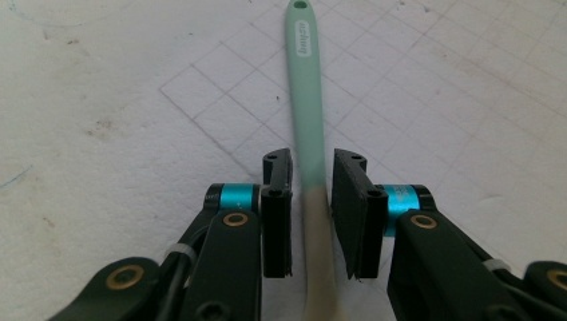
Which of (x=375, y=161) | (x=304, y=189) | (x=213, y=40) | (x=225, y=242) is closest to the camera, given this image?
(x=225, y=242)

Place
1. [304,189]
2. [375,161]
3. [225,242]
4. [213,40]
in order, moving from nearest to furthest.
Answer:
[225,242]
[304,189]
[375,161]
[213,40]

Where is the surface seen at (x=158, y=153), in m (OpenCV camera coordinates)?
(-0.051, -0.003, 0.119)

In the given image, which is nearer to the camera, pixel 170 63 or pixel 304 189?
pixel 304 189

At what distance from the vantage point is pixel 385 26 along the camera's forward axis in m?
0.15

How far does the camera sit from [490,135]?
12.8cm

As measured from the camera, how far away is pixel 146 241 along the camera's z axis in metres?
0.10

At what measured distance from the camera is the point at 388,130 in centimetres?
12.7

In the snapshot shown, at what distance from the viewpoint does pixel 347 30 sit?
15.2cm

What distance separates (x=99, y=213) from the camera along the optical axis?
10.8 cm

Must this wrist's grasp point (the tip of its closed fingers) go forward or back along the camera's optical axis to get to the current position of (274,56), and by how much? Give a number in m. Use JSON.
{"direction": "forward", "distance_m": 0.029}

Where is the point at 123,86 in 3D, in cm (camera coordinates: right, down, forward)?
(-7.3, -3.4, 13.2)

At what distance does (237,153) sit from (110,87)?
0.07m

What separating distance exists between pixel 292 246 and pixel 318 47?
0.315 feet

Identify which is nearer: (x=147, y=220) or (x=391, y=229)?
(x=391, y=229)

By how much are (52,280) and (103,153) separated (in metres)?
0.05

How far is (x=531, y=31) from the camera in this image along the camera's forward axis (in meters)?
0.16

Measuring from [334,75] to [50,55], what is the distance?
13.7cm

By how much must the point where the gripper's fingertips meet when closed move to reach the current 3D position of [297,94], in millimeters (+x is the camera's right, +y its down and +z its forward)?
(-4, -36, 13)

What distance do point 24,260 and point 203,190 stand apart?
0.06m

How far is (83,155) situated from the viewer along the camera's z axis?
0.384 feet

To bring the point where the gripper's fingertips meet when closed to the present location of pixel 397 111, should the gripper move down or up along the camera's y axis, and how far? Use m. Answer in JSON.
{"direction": "up", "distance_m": 0.029}

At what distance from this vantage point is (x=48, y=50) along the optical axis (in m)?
0.14

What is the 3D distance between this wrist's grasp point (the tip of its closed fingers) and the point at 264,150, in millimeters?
22

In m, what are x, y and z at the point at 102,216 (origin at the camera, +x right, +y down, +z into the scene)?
(-0.068, 0.021, 0.107)

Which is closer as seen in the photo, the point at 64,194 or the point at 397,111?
the point at 64,194

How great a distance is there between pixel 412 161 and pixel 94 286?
115mm
